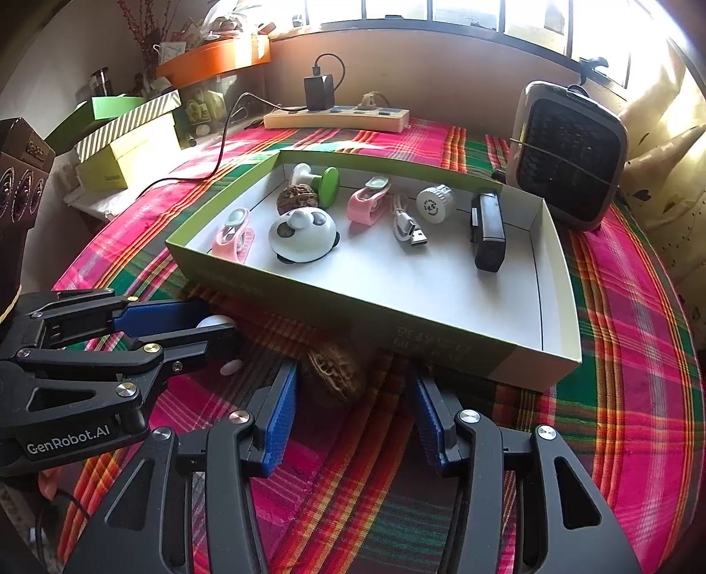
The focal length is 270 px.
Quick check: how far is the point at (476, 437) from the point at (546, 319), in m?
About 0.105 m
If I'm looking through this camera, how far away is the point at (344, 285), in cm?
About 16.2 cm
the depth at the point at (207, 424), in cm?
About 11.0 cm
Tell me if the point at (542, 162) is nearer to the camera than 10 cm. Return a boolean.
False
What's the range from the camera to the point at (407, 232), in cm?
About 17.1 cm
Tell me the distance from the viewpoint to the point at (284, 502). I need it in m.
About 0.089 m
